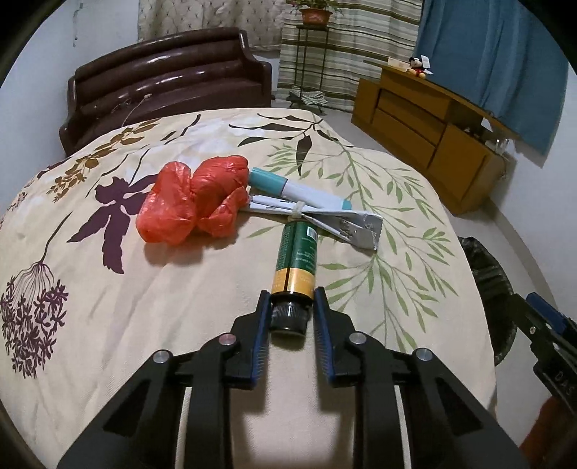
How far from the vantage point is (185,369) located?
6.4cm

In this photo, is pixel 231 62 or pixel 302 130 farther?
pixel 231 62

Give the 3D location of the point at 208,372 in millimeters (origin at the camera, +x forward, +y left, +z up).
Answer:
(59, 27, -42)

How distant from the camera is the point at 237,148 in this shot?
0.229 meters

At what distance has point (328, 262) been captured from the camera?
0.147 metres

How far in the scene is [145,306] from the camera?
0.113 m

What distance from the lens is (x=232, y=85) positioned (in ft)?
4.926

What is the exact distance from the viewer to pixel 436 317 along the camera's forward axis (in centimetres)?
12.1

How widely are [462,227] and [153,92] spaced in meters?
2.626

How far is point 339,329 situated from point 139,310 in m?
0.119

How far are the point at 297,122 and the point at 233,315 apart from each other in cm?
32.3

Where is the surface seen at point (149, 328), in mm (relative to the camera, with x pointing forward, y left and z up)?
(106, 85, -51)

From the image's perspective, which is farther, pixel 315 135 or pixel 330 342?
pixel 315 135

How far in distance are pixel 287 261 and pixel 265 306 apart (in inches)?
1.22

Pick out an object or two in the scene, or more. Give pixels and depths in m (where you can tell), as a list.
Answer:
- crumpled red plastic bag (194,198): 0.126 m
- flattened silver tube (343,222): 0.154 m
- wooden cabinet (428,130): 1.100 m
- toy mouse (418,66)
- dark brown sofa (169,79): 1.375 m
- plant stand (311,54): 1.572 m

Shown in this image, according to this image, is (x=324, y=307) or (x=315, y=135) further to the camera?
(x=315, y=135)

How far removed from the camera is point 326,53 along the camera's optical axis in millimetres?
1550

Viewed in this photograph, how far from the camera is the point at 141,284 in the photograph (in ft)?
0.398
